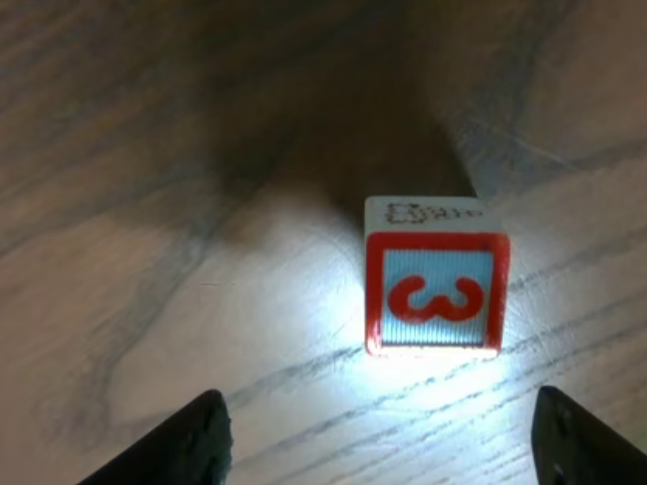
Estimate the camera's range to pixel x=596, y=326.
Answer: Close to 0.135 m.
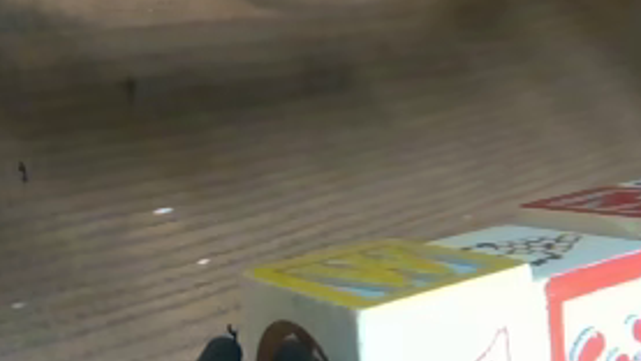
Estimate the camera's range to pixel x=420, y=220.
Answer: Close to 0.257 m.
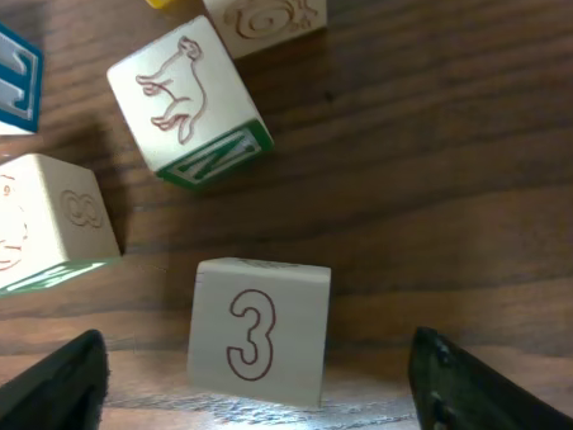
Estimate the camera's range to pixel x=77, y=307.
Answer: Close to 0.127 m.
